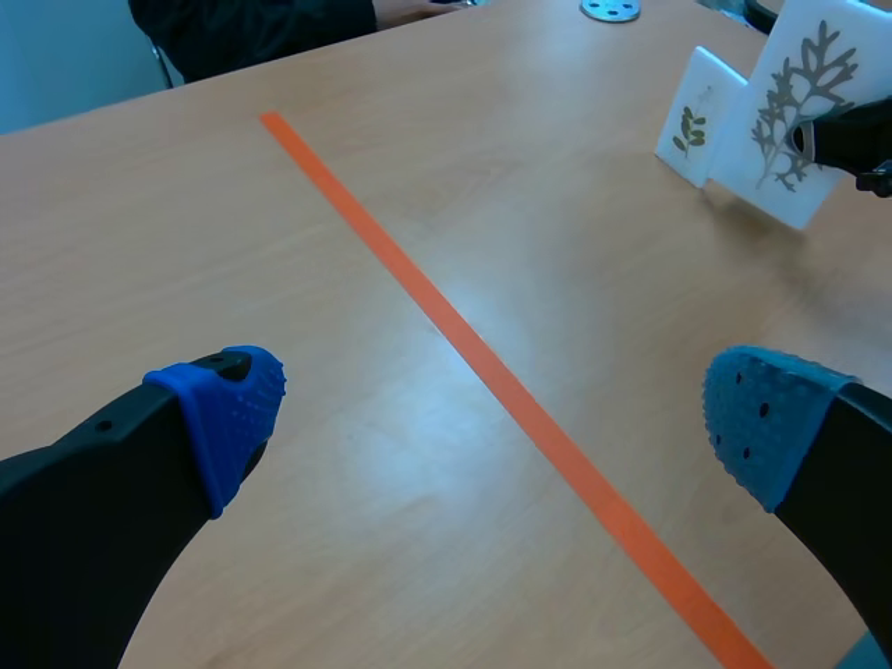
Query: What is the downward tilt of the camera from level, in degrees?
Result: 56
